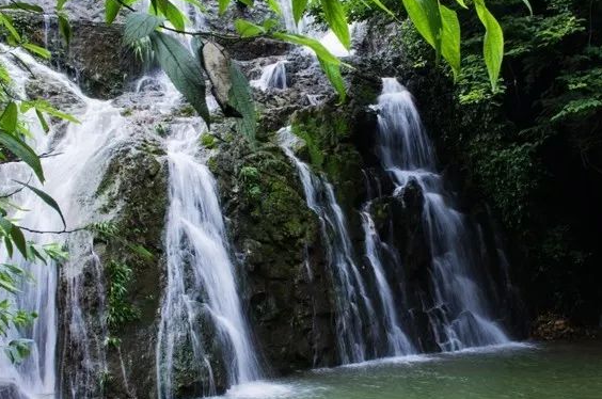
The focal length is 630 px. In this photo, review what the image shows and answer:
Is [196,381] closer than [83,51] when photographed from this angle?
Yes

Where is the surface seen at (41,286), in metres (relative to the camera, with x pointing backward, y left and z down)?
(-7.89, 3.18, 1.07)

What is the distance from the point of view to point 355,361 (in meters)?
9.34

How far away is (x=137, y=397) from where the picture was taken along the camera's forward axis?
7.21m

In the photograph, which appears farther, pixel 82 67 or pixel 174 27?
pixel 82 67

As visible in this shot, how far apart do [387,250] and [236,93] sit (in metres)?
10.1

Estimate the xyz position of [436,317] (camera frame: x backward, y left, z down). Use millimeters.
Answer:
(-10657, -2332, 2037)

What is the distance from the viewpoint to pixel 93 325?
24.9ft

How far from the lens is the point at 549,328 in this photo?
11.4 meters

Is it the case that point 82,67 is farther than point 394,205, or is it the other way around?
point 82,67

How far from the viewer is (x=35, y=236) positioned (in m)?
8.29

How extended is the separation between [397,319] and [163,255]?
4027 millimetres

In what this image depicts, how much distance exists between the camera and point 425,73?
13498 millimetres

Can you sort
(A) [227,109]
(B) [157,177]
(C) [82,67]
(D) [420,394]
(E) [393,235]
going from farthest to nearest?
(C) [82,67] > (E) [393,235] > (B) [157,177] > (D) [420,394] > (A) [227,109]

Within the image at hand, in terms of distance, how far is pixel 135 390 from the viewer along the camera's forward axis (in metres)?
7.24

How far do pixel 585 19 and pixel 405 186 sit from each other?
406cm

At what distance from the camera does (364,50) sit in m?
15.7

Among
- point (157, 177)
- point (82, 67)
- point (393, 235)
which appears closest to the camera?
point (157, 177)

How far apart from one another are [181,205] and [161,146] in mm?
1267

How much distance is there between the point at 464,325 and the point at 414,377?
316 centimetres

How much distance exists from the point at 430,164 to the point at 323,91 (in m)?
2.62

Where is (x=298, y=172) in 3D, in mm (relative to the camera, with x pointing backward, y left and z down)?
(-10284, 38, -440)

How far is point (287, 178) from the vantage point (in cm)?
1004
